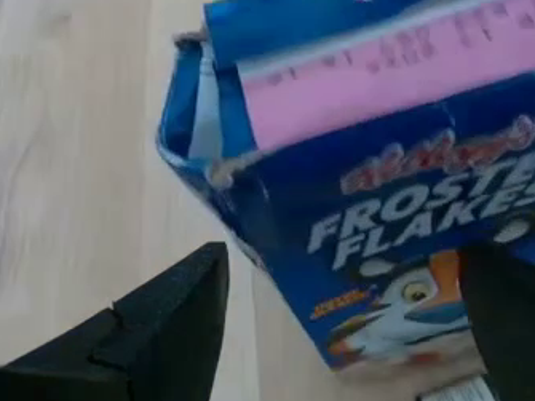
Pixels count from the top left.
Compute the distance between the fingertips and the carton at pixel (419, 149). No need to be exact. 2 inches
